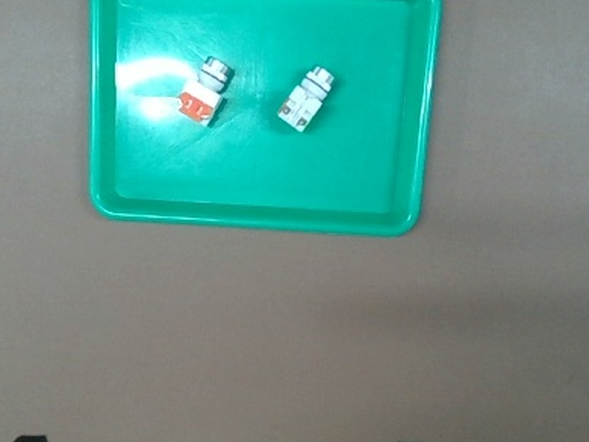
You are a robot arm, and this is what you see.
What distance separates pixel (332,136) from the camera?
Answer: 62 centimeters.
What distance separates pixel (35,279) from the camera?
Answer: 63 centimeters.
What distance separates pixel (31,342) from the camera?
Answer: 64 centimeters.
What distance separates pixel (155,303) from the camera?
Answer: 64 centimeters.
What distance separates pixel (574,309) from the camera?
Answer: 65 centimeters.
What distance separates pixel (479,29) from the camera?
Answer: 61 centimeters.
